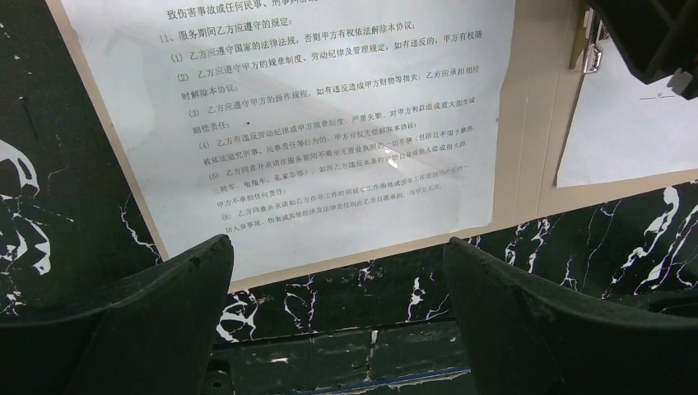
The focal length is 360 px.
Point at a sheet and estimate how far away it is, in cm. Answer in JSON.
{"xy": [304, 110], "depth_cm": 18.9}
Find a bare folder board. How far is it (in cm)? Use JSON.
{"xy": [542, 85], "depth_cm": 21.2}
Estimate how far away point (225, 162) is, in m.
0.193
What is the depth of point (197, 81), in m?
0.172
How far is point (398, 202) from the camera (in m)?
0.228
